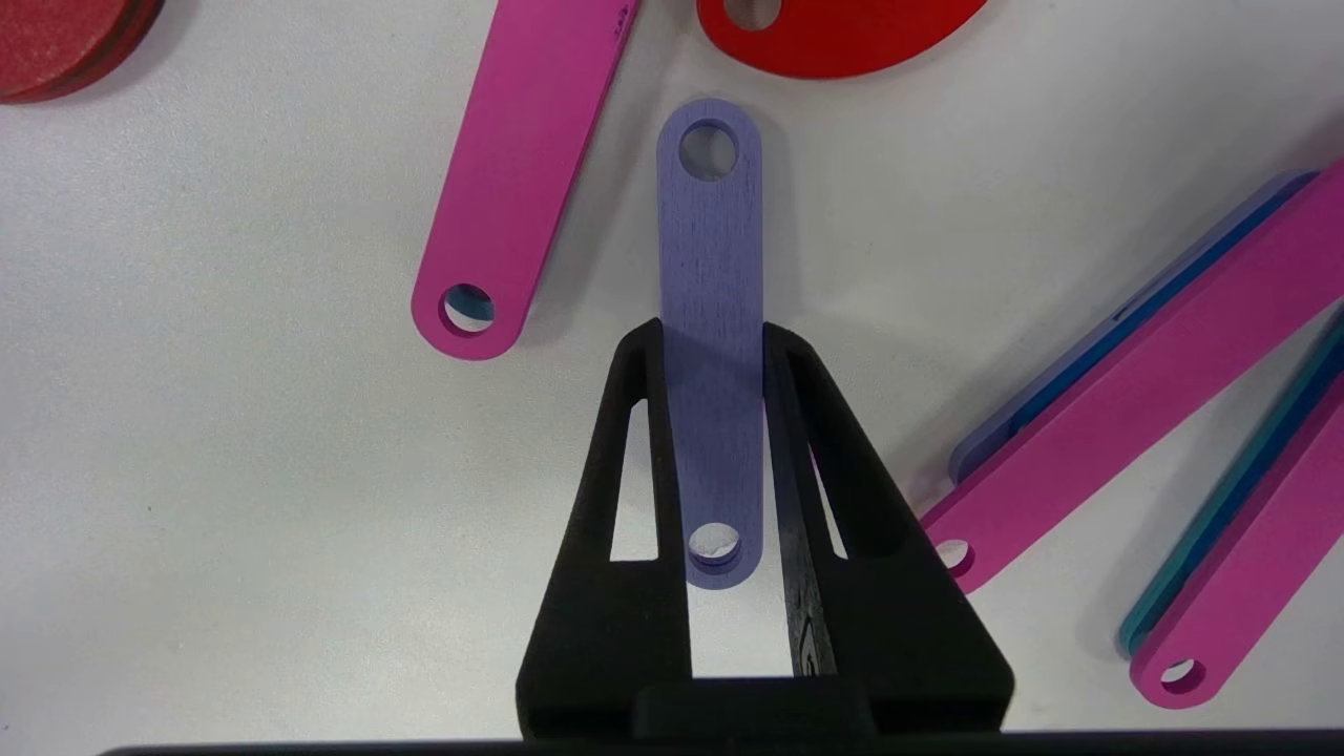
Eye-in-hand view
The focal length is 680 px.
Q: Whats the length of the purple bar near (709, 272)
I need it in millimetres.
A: 88 mm
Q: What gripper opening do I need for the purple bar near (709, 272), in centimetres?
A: 1.7 cm
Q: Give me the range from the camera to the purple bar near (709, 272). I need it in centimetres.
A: 11.4 cm
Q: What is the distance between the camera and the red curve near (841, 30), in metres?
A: 0.110 m
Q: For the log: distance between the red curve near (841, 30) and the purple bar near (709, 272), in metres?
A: 0.045 m
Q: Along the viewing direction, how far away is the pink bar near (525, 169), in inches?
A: 4.4 in
